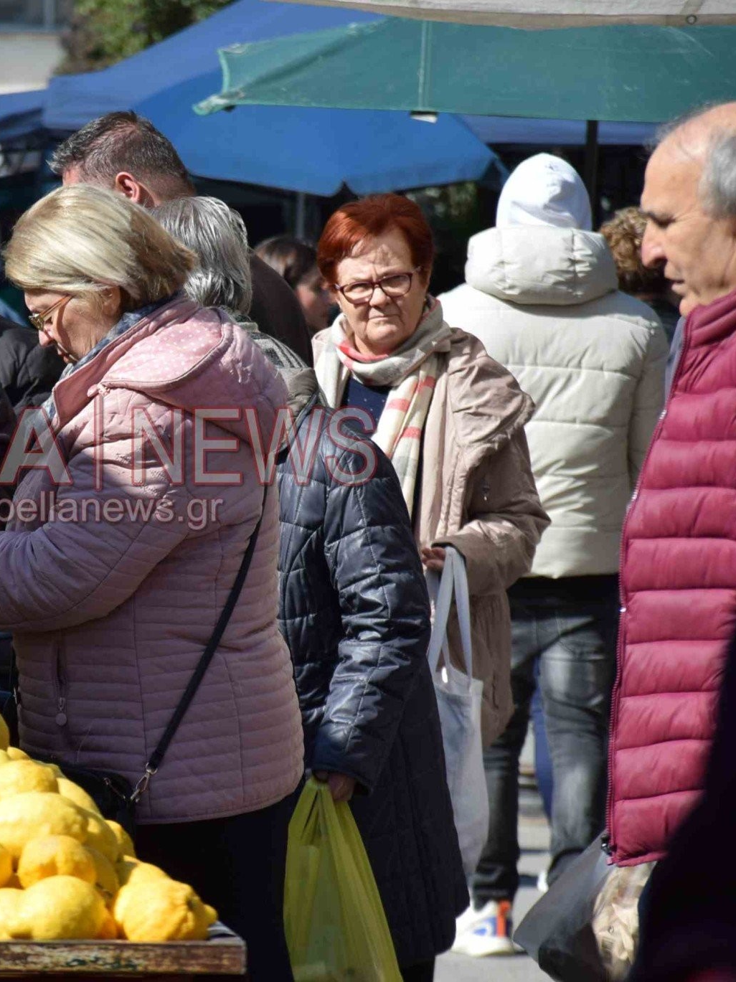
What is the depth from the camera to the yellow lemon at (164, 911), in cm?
549.6
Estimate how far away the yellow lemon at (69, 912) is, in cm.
546.7
